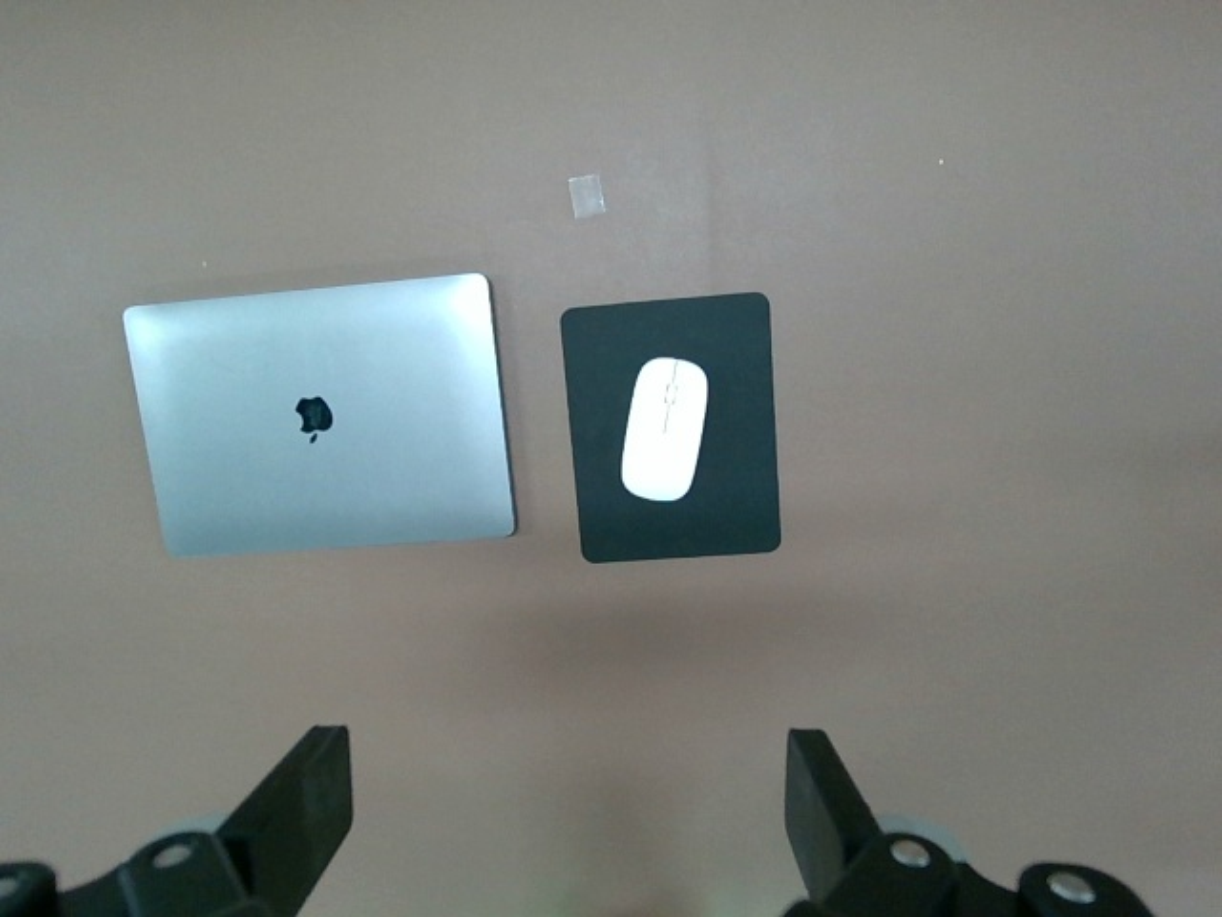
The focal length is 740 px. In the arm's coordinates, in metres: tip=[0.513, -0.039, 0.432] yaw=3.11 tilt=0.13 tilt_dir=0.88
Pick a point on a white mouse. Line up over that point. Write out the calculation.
White mouse: pixel (663, 434)
Where the gripper would land: (648, 439)
Offset right in the picture ≈ 0.012 m
Offset up in the picture ≈ 0.004 m
Picture right, in the arm's axes = (cos(yaw), sin(yaw)) = (cos(3.11), sin(3.11)) = (-1.000, 0.032)
Picture up, in the arm's axes = (-sin(yaw), cos(yaw)) = (-0.032, -1.000)
Move = offset right · picture right + offset up · picture up = 0.012 · (-1.000, 0.032) + 0.004 · (-0.032, -1.000) = (-0.012, -0.004) m
New position = tip + move = (0.513, -0.039) + (-0.012, -0.004) = (0.501, -0.043) m
Length of the move = √((-0.012)² + (-0.004)²) = 0.013 m
Lined up to begin with (within 0.02 m)? 0.013 < 0.02, so yes
